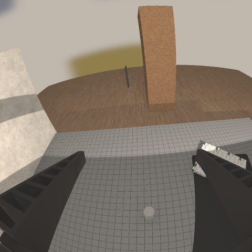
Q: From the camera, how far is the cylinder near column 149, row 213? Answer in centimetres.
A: 22.5 centimetres
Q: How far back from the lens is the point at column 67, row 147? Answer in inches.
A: 21.1 inches
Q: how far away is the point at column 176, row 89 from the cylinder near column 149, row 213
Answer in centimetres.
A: 247.5 centimetres
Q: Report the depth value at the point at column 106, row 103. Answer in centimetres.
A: 222.1 centimetres
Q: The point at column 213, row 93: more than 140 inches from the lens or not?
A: No
